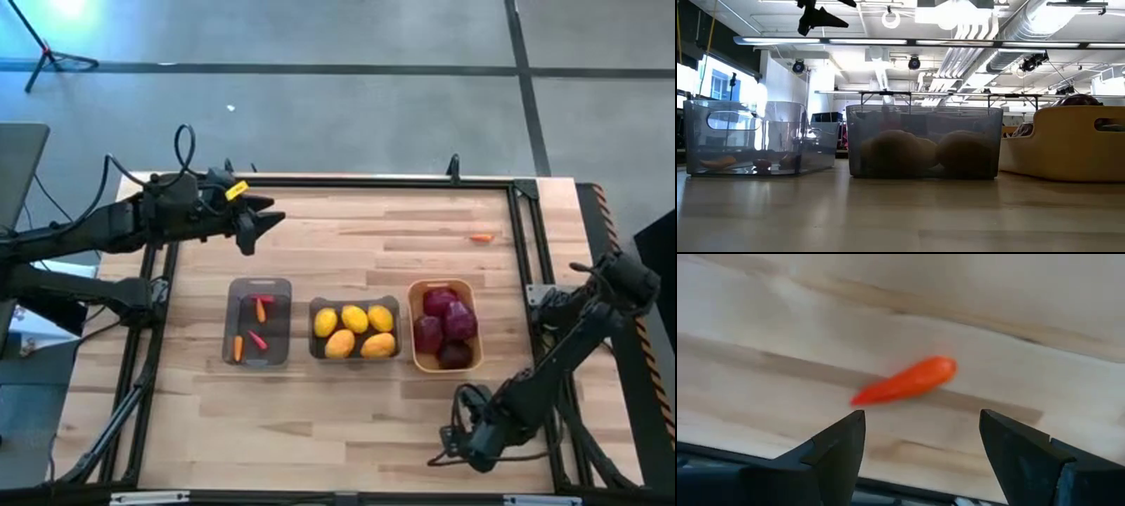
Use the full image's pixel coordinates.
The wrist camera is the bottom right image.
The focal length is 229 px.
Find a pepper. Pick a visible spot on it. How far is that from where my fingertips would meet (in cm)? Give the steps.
Where the fingertips would meet: at (927, 419), depth ~ 10.9 cm
Pepper: at (905, 381), depth ~ 11.1 cm
Forward = object depth - fingertip depth = 11.1 - 10.9 = 0.2 cm
Right of the fingertips ~ -1.1 cm
Down from the fingertips ~ -1.8 cm
Distance = sqrt(forward**2 + right**2 + down**2) = sqrt(0.2**2 + (-1.1)**2 + (-1.8)**2) = 2.1 cm
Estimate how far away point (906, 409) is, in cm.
12.9
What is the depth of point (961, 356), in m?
0.108
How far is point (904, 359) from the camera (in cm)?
11.1
